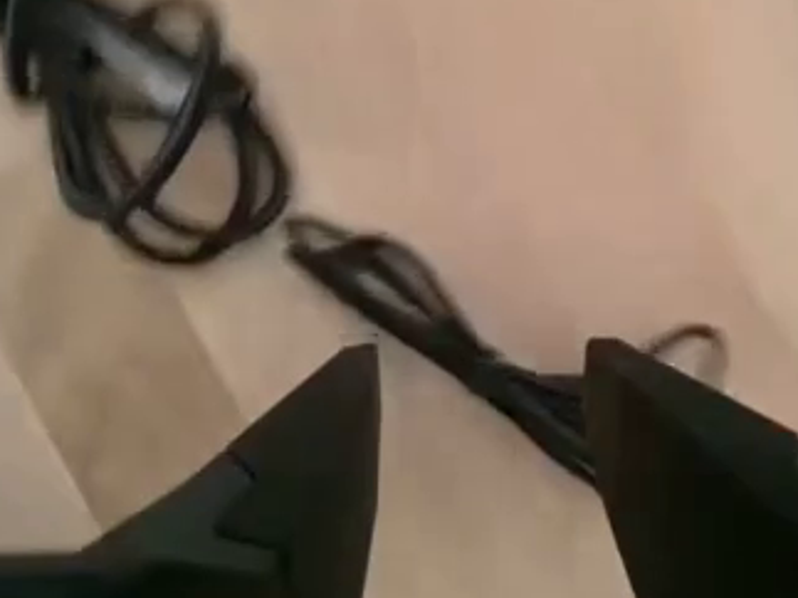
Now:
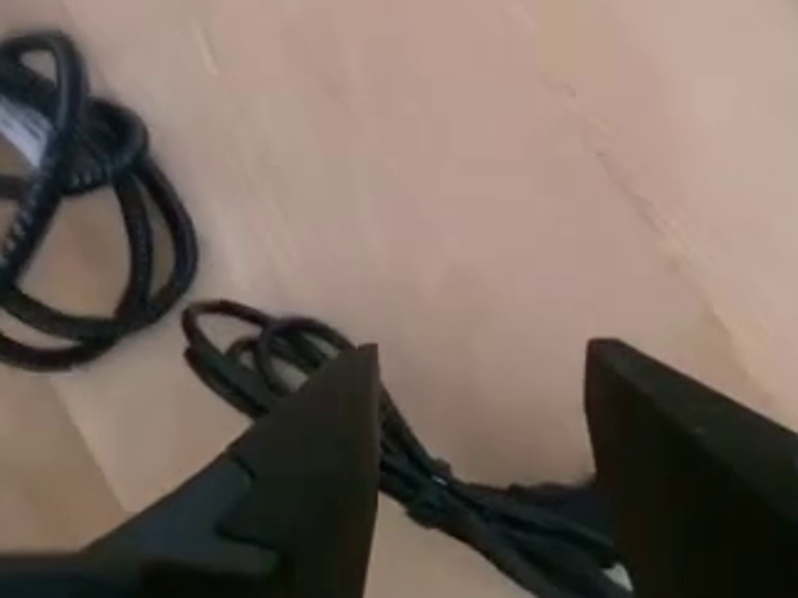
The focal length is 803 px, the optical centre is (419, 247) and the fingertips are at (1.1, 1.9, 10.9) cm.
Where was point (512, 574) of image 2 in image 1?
[546, 447]
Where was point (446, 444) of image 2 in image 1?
[495, 338]
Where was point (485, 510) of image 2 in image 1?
[528, 384]
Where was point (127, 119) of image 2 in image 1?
[237, 70]
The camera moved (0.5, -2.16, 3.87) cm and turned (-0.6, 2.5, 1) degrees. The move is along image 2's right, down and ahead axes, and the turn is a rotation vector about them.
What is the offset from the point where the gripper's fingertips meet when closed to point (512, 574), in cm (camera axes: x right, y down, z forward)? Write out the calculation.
Match in image 1: (546, 447)
Lens distortion: small
Without the rotation = (546, 447) rotated by (0.6, -2.5, -1) degrees = (513, 435)
Disparity in y = 435 - 574 = -139 px
Pixels from centre = 435 - 247 = 188 px
Depth = (focal length × move down - pixels from centre × move ahead) / disparity = (803 × (-2.16) - 188 × 3.87) / (-139) = (-1734.48 - 727.56) / (-139) = -2462.04 / (-139) = 17.7 cm
Right of the camera = (x - centre x) × depth / focal length = (512 - 419) × 17.7 / 803 = 2.0 cm
Down from the camera = (y - centre y) × depth / focal length = (574 - 247) × 17.7 / 803 = 7.2 cm
From the fingertips = (right, down, depth) - fingertips = (2.0, 7.2, 17.7) - (1.1, 1.9, 10.9) = (0.9, 5.3, 6.8) cm
Between the fingers? no
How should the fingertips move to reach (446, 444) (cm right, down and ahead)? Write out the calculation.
Match in image 1: (495, 338)
Lens distortion: small
Without the rotation = (495, 338) rotated by (0.6, -2.5, -1) degrees = (461, 328)
Disparity in y = 328 - 444 = -116 px
Pixels from centre = 328 - 247 = 81 px
Depth = (focal length × move down - pixels from centre × move ahead) / disparity = (803 × (-2.16) - 81 × 3.87) / (-116) = (-1734.48 - 313.47) / (-116) = -2047.95 / (-116) = 17.7 cm
Right of the camera = (x - centre x) × depth / focal length = (446 - 419) × 17.7 / 803 = 0.6 cm
Down from the camera = (y - centre y) × depth / focal length = (444 - 247) × 17.7 / 803 = 4.3 cm
From the fingertips = (right, down, depth) - fingertips = (0.6, 4.3, 17.7) - (1.1, 1.9, 10.9) = (-0.5, 2.4, 6.8) cm
Between the fingers? no
